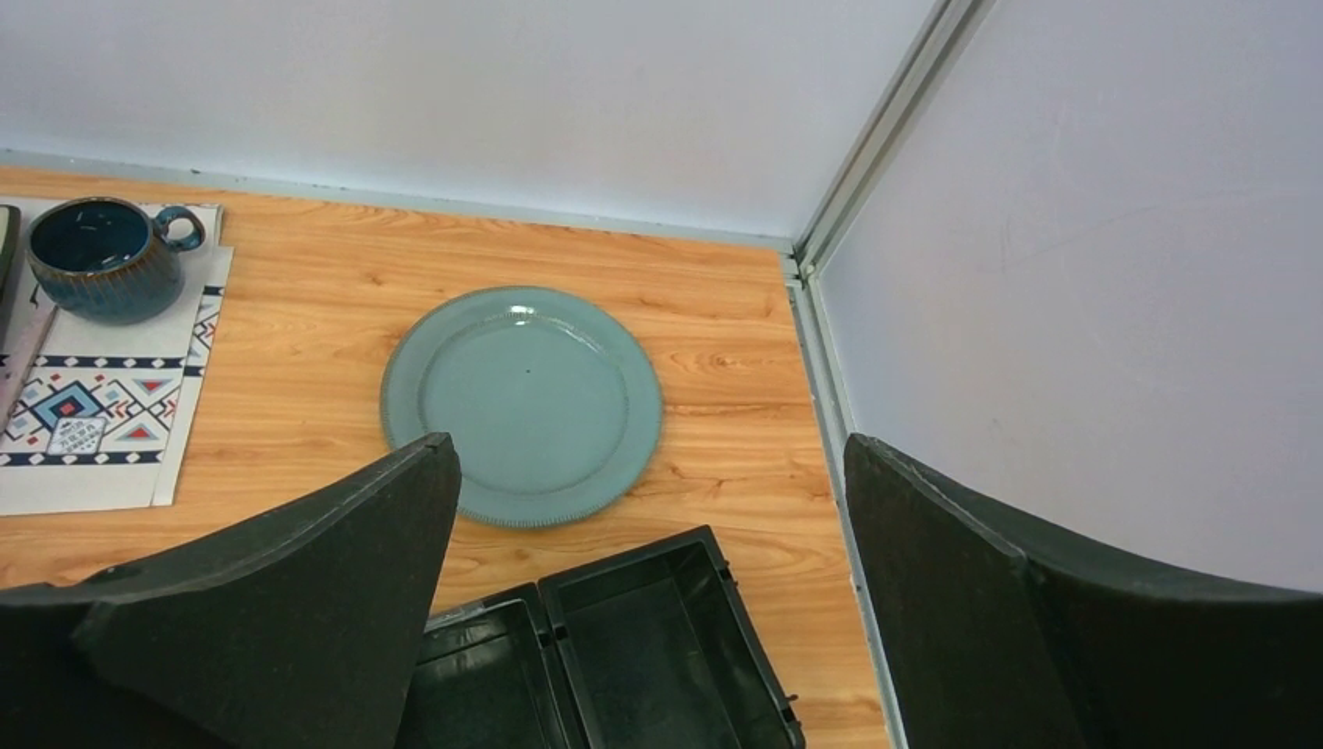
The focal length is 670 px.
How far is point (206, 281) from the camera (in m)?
0.544
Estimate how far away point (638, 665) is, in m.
0.461
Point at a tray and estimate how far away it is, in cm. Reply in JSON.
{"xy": [668, 670], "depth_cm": 46.3}
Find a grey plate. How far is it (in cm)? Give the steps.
Position in the image: (517, 370)
Edge pixels: (429, 314), (622, 494)
Apparent span = sqrt((622 - 429)^2 + (494 - 314)^2) = 264 px
Real span: about 22.0 cm
Depth = focal length * real span / apparent span = 670 * 22.0 / 264 = 55.8 cm
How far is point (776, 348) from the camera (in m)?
0.651
